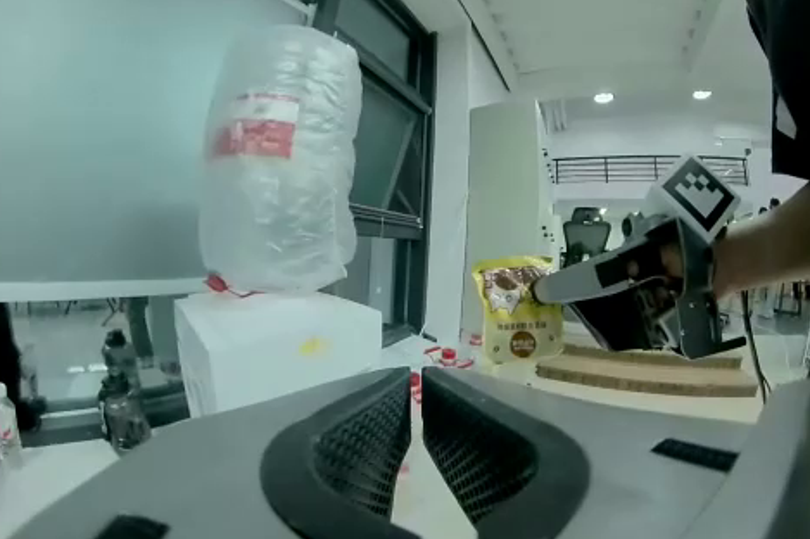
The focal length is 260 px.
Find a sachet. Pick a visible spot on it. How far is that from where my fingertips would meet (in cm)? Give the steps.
Where the fingertips would meet: pixel (434, 361), depth ≈ 11.0 cm
Sachet: pixel (515, 311), depth ≈ 21.4 cm
Ahead = object depth − fingertip depth = 21.4 − 11.0 = 10.4 cm
Right of the fingertips ≈ 7.7 cm
Down from the fingertips ≈ 0.7 cm
Distance = √(ahead² + right² + down²) = √(10.4² + 7.7² + 0.7²) = 13.0 cm
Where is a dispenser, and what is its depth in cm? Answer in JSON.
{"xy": [272, 353], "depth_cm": 30.2}
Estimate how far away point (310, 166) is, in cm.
36.7
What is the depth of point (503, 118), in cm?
150.2
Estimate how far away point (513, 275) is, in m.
0.223
